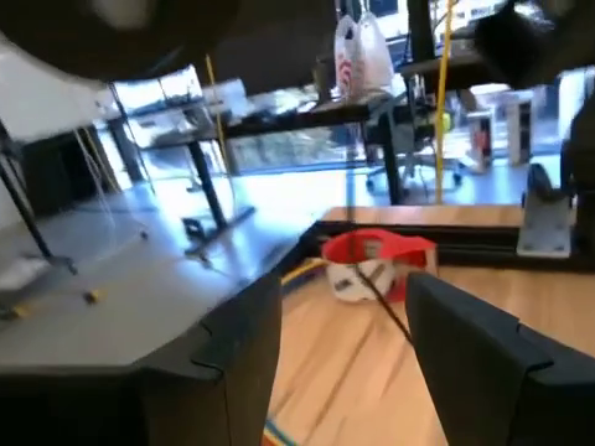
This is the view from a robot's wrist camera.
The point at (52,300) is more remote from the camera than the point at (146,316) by 43 cm.
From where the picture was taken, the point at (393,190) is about 215 cm away.
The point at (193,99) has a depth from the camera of 271 cm.
